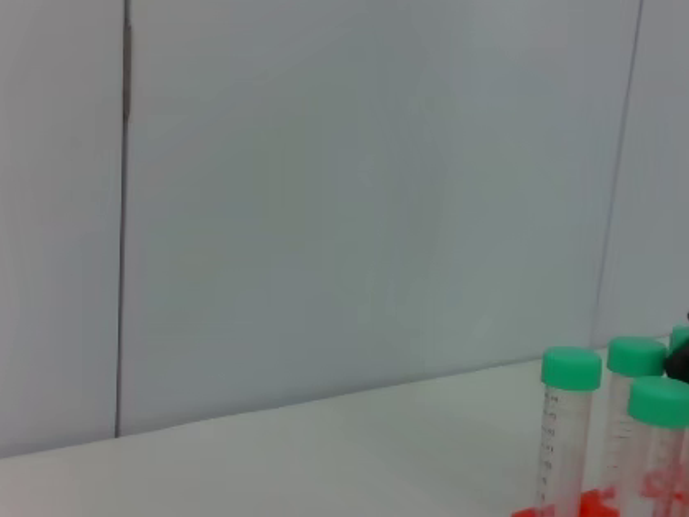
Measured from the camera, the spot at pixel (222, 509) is 47 centimetres away.
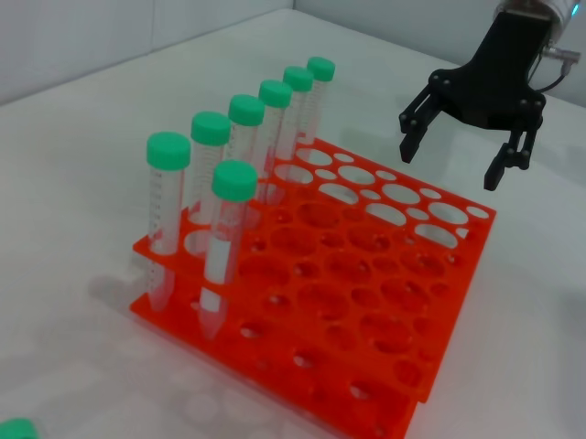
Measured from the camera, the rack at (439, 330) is 31 centimetres away.
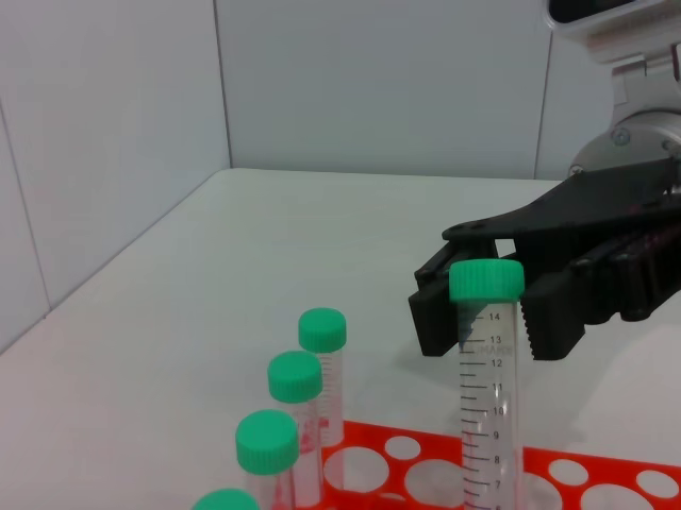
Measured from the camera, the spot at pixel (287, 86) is 77 centimetres away.
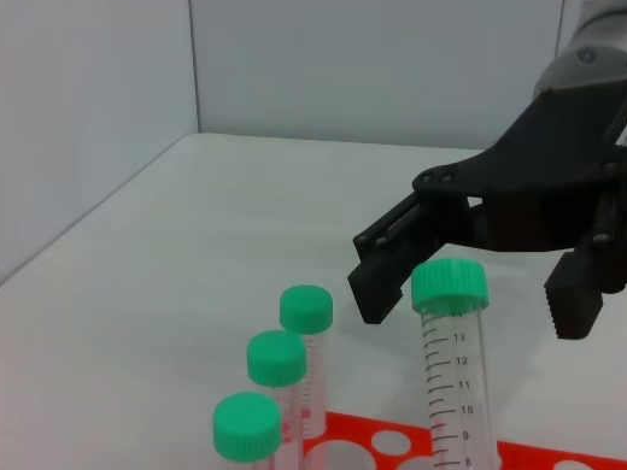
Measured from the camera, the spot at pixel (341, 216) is 63 centimetres away.
